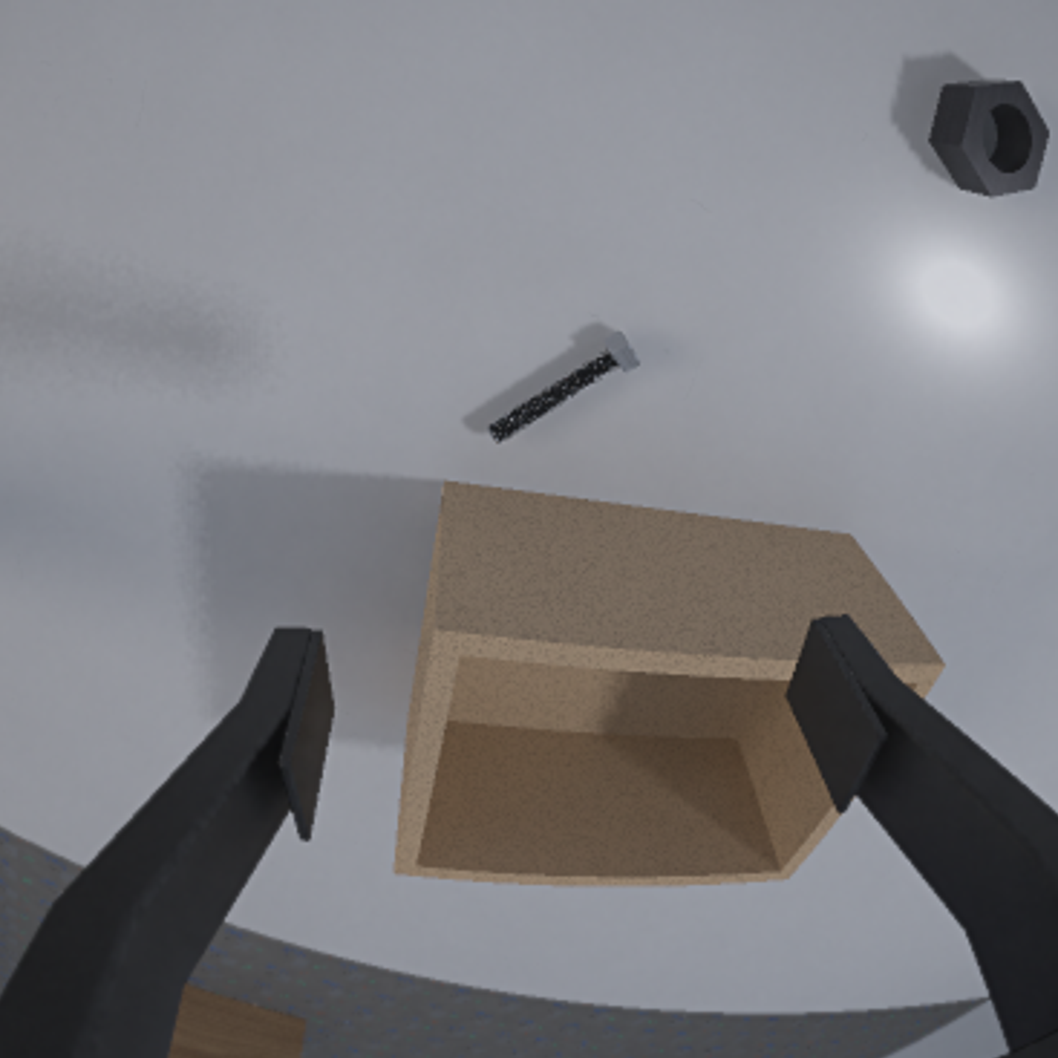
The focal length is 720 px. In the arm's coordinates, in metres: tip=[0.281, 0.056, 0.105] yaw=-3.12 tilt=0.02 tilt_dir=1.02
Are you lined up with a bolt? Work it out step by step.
Bolt: at (566, 387)
Spot straight below the gripper: (526, 398)
Gap right in the picture ≈ 0.012 m
Gap up in the picture ≈ 0.008 m
Picture right, in the arm's axes = (cos(yaw), sin(yaw)) = (cos(-3.12), sin(-3.12)) = (-1.000, -0.022)
Picture up, in the arm's axes = (-sin(yaw), cos(yaw)) = (0.022, -1.000)
Move = gap right * picture right + gap up * picture up = 0.012 * (-1.000, -0.022) + 0.008 * (0.022, -1.000) = (-0.012, -0.008) m
Goal = tip + move = (0.281, 0.056) + (-0.012, -0.008) = (0.269, 0.048) m
Length of the move = sqrt((-0.012)^2 + (-0.008)^2) = 0.014 m
Lined up (within 0.02 m)? 0.014 < 0.02, so yes
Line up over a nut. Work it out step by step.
Nut: at (1010, 145)
Spot straight below the gripper: (526, 398)
Gap right in the picture ≈ 0.174 m
Gap up in the picture ≈ 0.106 m
Picture right, in the arm's axes = (cos(yaw), sin(yaw)) = (cos(-3.12), sin(-3.12)) = (-1.000, -0.022)
Picture up, in the arm's axes = (-sin(yaw), cos(yaw)) = (0.022, -1.000)
Move = gap right * picture right + gap up * picture up = 0.174 * (-1.000, -0.022) + 0.106 * (0.022, -1.000) = (-0.172, -0.110) m
Goal = tip + move = (0.281, 0.056) + (-0.172, -0.110) = (0.109, -0.054) m
Length of the move = sqrt((-0.172)^2 + (-0.110)^2) = 0.204 m
Lined up already (within 0.02 m)? 0.204 >= 0.02, so no
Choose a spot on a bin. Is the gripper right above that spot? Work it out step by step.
Bin: at (609, 736)
Spot straight below the gripper: (526, 398)
Gap right in the picture ≈ 0.046 m
Gap up in the picture ≈ -0.166 m
Picture right, in the arm's axes = (cos(yaw), sin(yaw)) = (cos(-3.12), sin(-3.12)) = (-1.000, -0.022)
Picture up, in the arm's axes = (-sin(yaw), cos(yaw)) = (0.022, -1.000)
Move = gap right * picture right + gap up * picture up = 0.046 * (-1.000, -0.022) + (-0.166) * (0.022, -1.000) = (-0.050, 0.165) m
Goal = tip + move = (0.281, 0.056) + (-0.050, 0.165) = (0.231, 0.221) m
Length of the move = sqrt((-0.050)^2 + 0.165^2) = 0.172 m
Lined up (within 0.02 m)? 0.172 >= 0.02, so no
